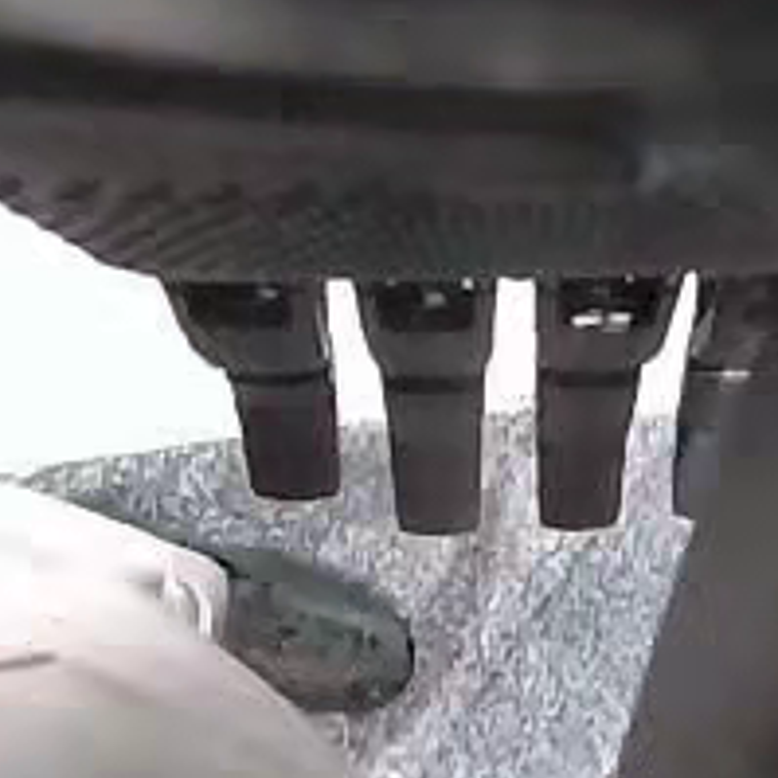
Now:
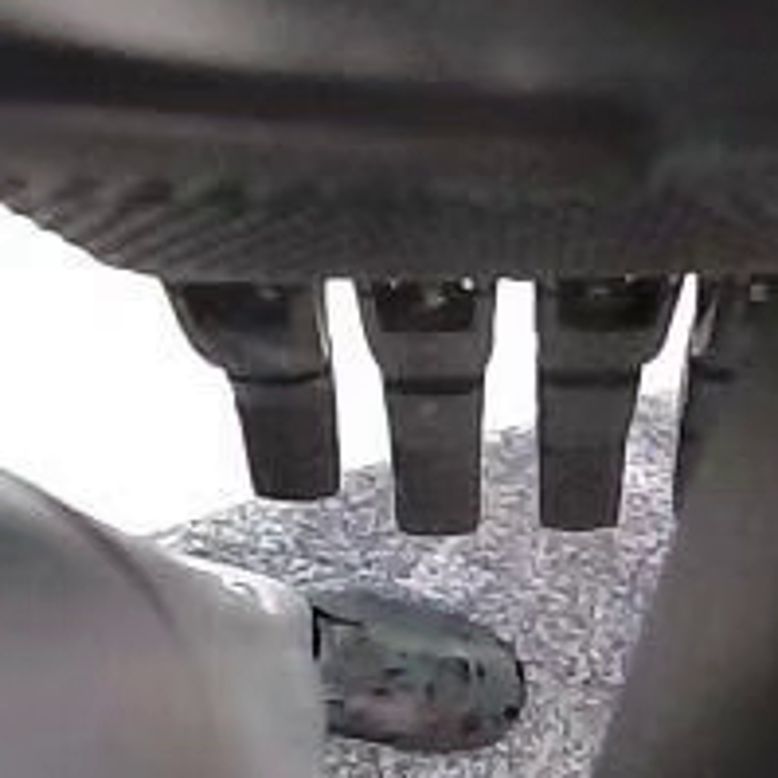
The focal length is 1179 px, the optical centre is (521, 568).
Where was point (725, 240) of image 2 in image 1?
on the gripper
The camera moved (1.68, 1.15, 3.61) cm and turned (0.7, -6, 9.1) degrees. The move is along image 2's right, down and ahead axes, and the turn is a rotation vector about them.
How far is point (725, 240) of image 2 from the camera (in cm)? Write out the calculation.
In image 1: it moves with the camera, so can't triangulate
Depth by eye ≈ 7.5 cm
